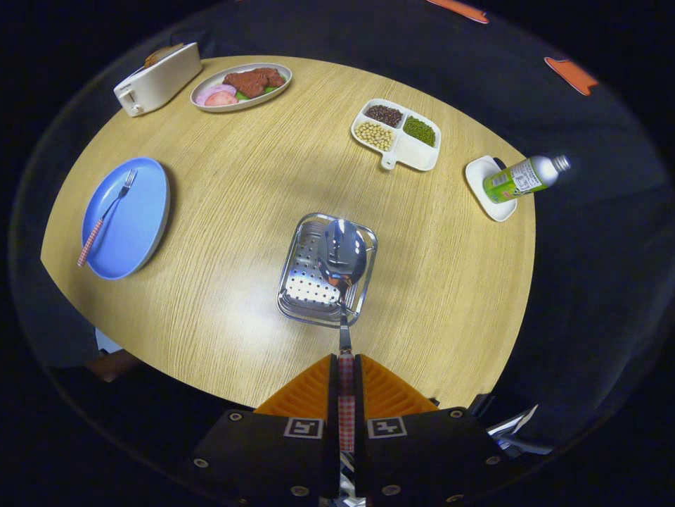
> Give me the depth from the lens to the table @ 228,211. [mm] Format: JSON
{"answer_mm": 277}
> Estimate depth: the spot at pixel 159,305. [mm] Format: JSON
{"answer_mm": 239}
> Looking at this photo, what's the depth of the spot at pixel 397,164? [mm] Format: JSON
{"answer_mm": 320}
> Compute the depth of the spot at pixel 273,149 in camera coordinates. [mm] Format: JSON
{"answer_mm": 300}
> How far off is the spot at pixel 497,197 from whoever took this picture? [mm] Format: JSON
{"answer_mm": 314}
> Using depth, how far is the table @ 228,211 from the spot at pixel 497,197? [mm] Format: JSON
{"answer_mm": 419}
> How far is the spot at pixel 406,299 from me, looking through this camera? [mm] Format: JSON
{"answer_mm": 298}
